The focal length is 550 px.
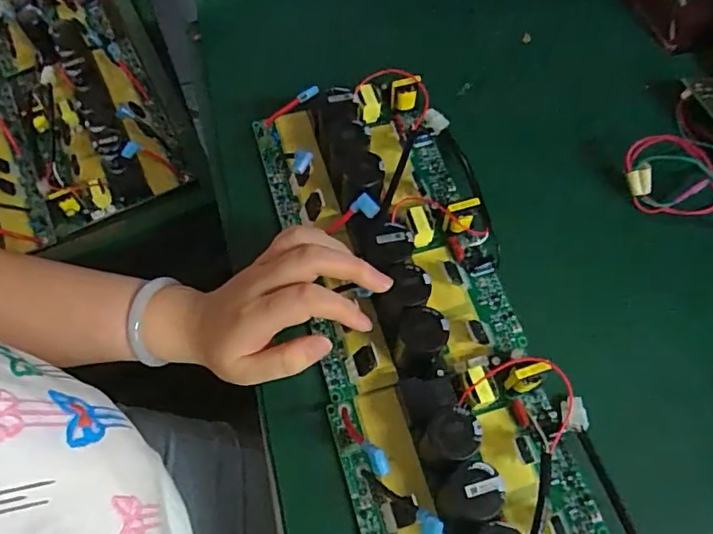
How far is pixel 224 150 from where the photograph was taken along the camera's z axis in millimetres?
469

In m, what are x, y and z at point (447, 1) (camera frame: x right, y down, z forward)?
(0.083, -0.240, 0.499)

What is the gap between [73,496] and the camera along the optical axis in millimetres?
233

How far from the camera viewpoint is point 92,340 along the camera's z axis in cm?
37.8

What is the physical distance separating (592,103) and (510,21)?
111mm

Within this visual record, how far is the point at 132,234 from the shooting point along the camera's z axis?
0.568m

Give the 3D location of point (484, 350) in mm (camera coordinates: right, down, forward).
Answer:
(86, 56, 369)

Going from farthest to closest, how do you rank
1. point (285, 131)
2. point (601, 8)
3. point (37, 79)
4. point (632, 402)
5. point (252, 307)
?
point (37, 79)
point (601, 8)
point (285, 131)
point (632, 402)
point (252, 307)

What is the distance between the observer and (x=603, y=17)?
0.517 meters

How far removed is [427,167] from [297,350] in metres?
0.190

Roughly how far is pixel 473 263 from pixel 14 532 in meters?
0.305

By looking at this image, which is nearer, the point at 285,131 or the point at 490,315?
the point at 490,315

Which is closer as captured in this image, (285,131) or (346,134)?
(346,134)

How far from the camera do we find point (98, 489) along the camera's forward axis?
0.243 m

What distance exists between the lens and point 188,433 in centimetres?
52.2

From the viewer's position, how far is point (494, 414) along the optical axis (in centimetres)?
35.1

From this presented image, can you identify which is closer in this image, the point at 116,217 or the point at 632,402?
the point at 632,402

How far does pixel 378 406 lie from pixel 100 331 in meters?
0.198

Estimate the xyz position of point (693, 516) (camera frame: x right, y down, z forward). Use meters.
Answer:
(0.207, 0.153, 0.338)

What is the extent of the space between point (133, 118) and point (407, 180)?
343 millimetres

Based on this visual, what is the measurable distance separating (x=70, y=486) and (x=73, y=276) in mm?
193

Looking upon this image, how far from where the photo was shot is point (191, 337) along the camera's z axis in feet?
1.225

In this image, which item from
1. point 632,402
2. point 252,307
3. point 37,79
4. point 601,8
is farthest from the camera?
point 37,79
